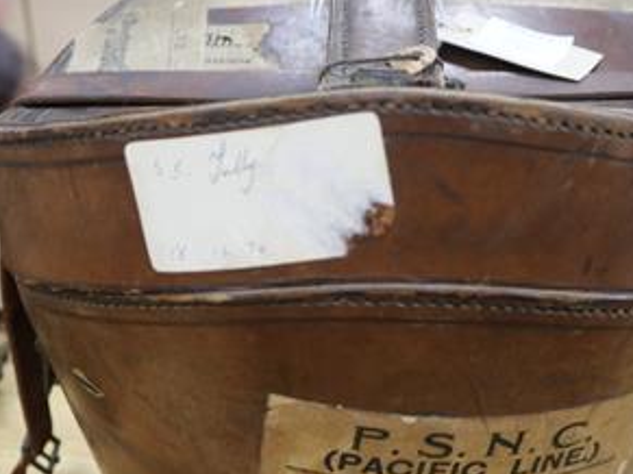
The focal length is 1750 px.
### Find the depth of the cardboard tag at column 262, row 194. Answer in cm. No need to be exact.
roughly 67 centimeters

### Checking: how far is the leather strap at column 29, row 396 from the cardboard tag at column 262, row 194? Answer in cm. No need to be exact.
roughly 25 centimeters

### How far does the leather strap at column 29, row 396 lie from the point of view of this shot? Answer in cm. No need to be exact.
roughly 87 centimeters

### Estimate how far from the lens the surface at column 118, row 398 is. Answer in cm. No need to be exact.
roughly 75 centimeters

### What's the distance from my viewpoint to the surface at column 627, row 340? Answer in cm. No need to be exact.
roughly 71 centimeters

